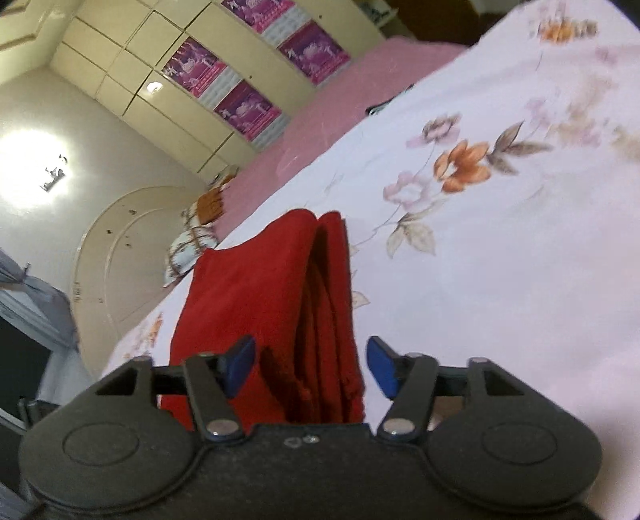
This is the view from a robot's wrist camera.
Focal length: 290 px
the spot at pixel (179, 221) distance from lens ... 80 in.
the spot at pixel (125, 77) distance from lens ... 70 in.
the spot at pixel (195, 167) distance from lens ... 99 in.
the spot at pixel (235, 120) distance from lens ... 88 in.
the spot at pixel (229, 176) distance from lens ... 95 in.
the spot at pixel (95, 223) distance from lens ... 57 in.
